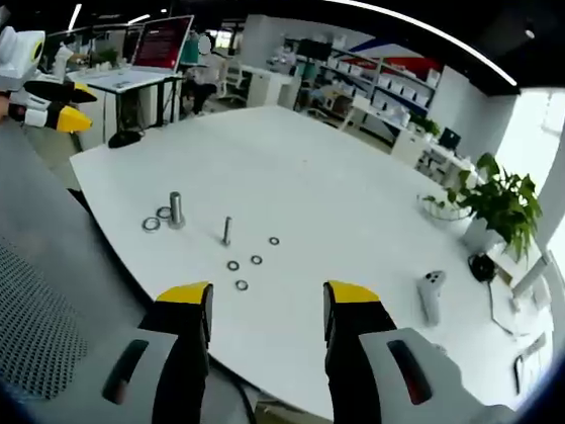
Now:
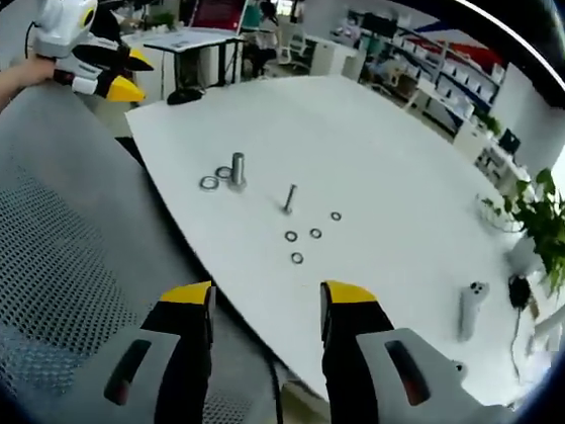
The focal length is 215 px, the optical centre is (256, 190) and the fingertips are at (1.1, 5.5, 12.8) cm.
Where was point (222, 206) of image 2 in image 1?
[165, 245]
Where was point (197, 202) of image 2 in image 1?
[142, 243]
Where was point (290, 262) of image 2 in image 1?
[235, 290]
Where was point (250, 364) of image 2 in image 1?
[217, 387]
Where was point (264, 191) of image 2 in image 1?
[203, 226]
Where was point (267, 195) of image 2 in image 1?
[206, 230]
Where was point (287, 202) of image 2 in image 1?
[225, 234]
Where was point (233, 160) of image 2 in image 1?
[171, 199]
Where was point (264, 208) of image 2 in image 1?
[203, 243]
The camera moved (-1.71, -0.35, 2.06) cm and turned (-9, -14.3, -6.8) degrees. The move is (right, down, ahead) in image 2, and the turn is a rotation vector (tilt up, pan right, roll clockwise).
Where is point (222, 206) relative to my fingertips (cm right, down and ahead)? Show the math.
In image 1: (165, 245)
Lens distortion: small
Corrected for the turn = (165, 245) rotated by (9, 14.3, 6.8) degrees = (221, 200)
Disparity in y = 200 − 206 = -6 px, too small to triangulate
Depth ≈ 34.6 cm
Right of the camera = (x − centre x) × depth ÷ focal length = (222 − 256) × 34.6 ÷ 215 = -5.5 cm
Down from the camera = (y − centre y) × depth ÷ focal length = (206 − 190) × 34.6 ÷ 215 = 2.6 cm
From the fingertips = (right, down, depth) − fingertips = (-5.5, 2.6, 34.6) − (1.1, 5.5, 12.8) = (-6.6, -2.9, 21.8) cm
If I closed now, would that point be between the fingertips? no
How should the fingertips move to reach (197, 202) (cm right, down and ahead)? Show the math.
In image 1: (142, 243)
Lens distortion: too large to triangulate
Depth ≈ 34.6 cm
Right of the camera ≈ -9.7 cm
Down from the camera ≈ 2.0 cm
From the fingertips = (right, down, depth) − fingertips = (-9.7, 2.0, 34.6) − (1.1, 5.5, 12.8) = (-10.8, -3.5, 21.8) cm
If I closed now, would that point be between the fingertips? no
